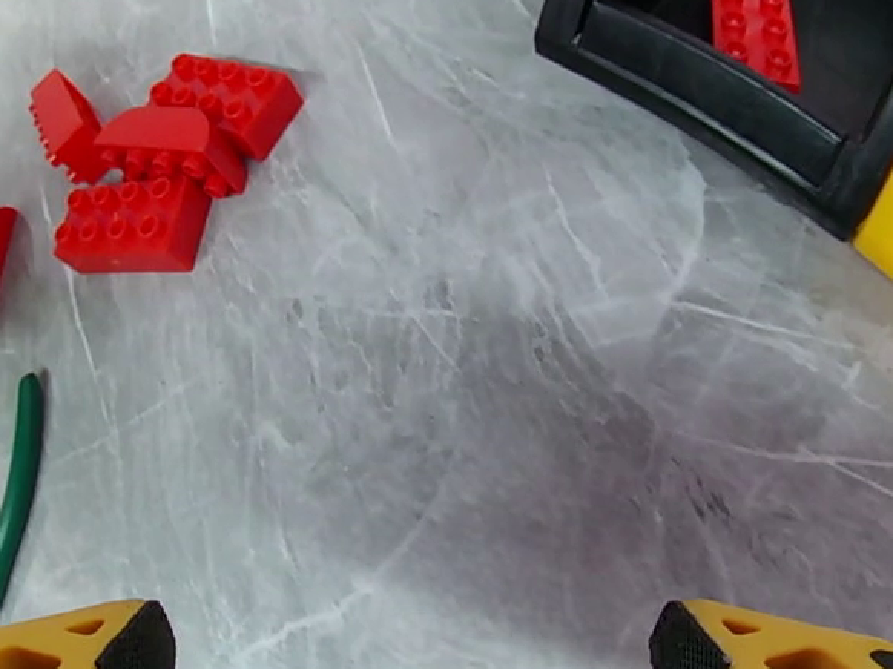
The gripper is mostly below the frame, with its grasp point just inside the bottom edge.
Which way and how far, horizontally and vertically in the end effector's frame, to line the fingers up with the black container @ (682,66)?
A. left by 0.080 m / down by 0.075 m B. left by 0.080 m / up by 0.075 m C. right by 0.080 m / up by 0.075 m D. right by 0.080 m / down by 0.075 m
C
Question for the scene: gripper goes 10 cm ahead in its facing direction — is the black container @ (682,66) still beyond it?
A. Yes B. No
A
